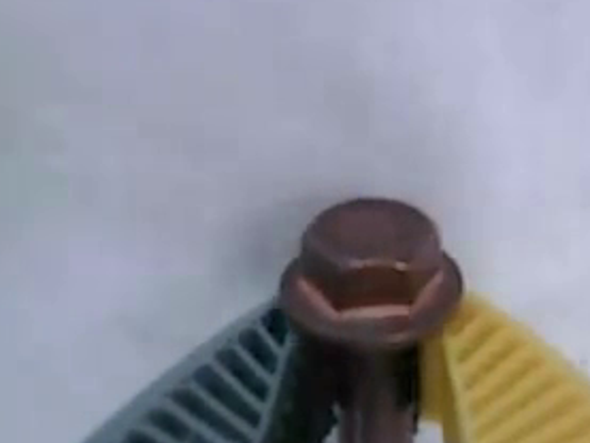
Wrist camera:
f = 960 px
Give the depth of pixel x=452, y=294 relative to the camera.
Approximately 4.6 inches
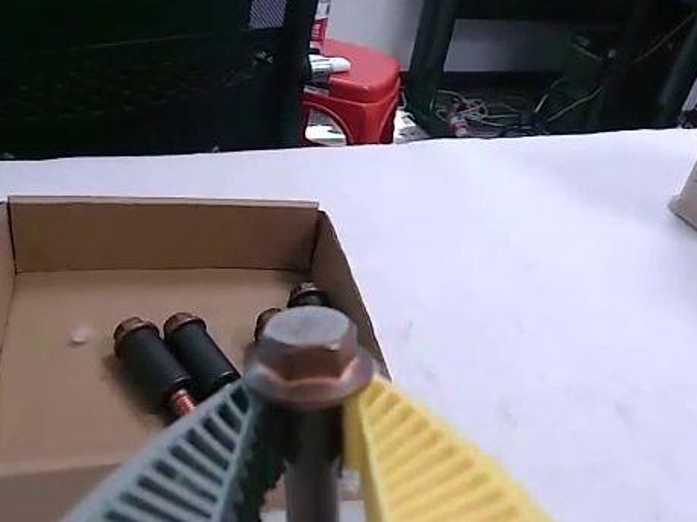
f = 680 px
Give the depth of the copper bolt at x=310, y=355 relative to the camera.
Approximately 4.5 inches
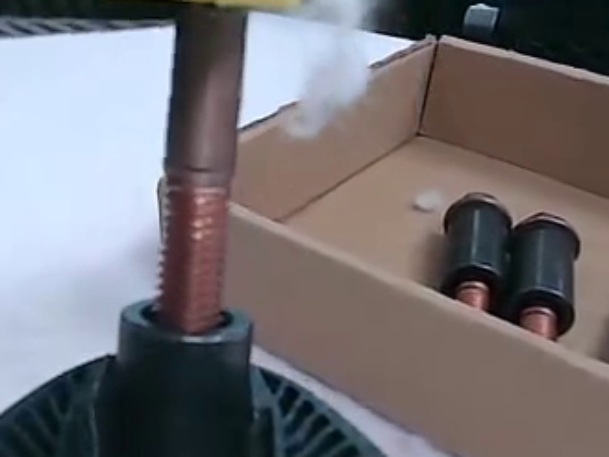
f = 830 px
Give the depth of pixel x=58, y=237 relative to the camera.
Approximately 11.9 inches
